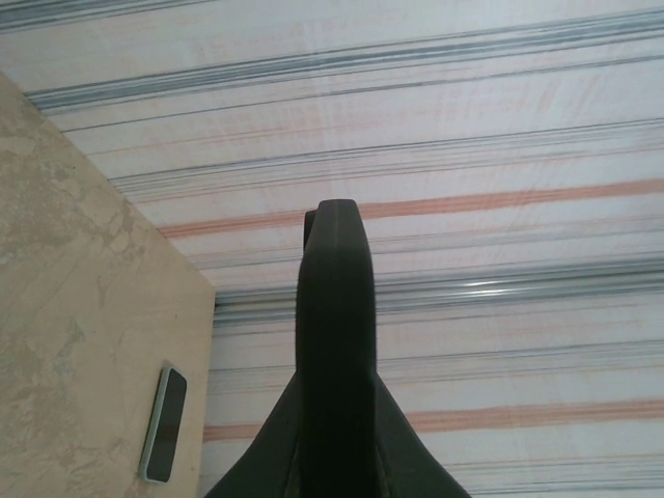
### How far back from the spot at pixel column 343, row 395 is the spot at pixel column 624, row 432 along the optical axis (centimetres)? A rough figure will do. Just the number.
65

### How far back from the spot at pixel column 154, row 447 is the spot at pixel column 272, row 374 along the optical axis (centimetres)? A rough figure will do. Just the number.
28

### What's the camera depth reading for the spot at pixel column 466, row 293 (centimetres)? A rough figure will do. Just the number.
84

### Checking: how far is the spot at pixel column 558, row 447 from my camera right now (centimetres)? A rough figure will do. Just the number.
71

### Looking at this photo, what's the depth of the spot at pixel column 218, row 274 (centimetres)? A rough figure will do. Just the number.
79

